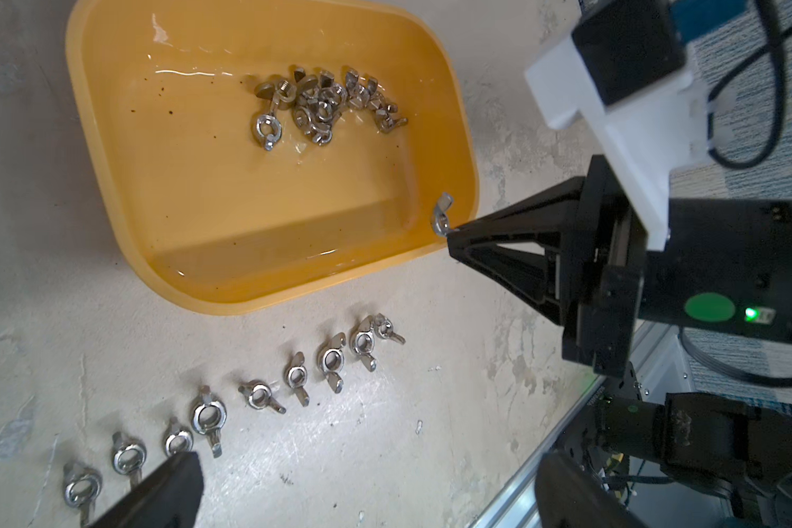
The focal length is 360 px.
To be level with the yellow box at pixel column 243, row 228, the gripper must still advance 0.166 m.
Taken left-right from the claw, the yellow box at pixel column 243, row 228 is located 0.089 m to the left.
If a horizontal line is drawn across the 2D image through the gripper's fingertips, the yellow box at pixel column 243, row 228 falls above it.
